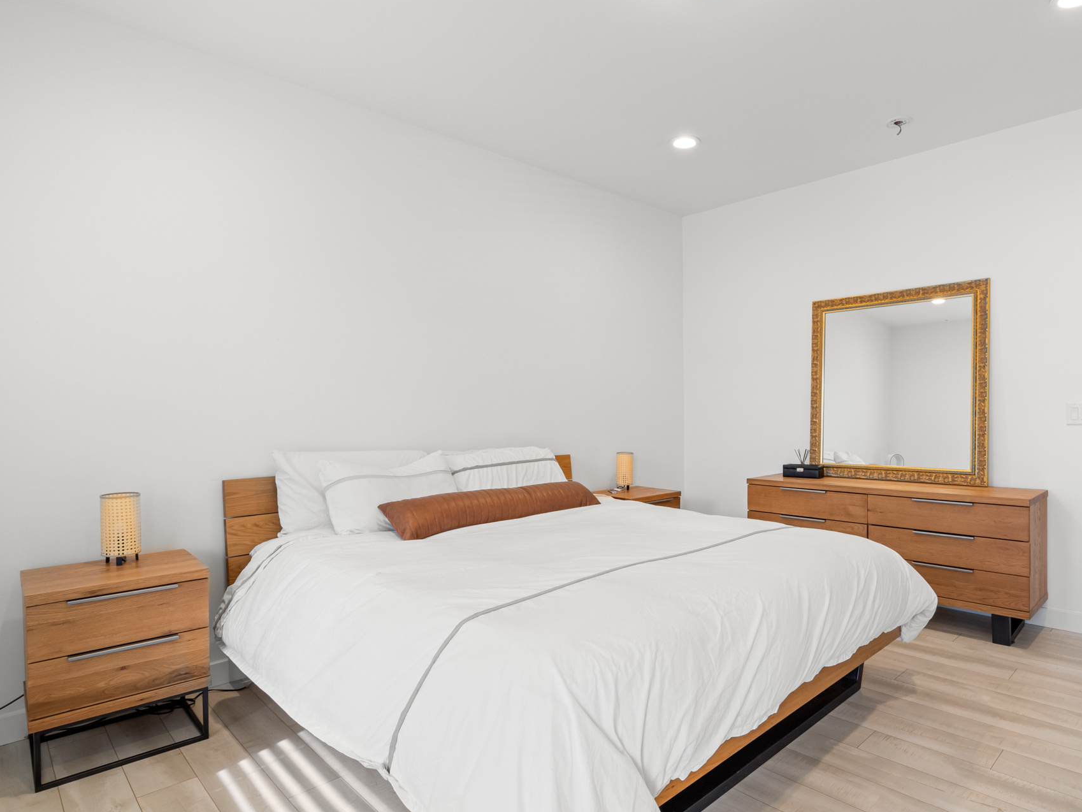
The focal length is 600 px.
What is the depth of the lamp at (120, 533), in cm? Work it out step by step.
Opposite edges: (119, 492), (121, 564)
Actual span ≈ 28.0 cm
Span in pixels = √((121 - 119)² + (564 - 492)²) = 72 px
Distance from the camera = focal length × actual span / span in pixels = 600 × 28.0 / 72 = 233.3 cm
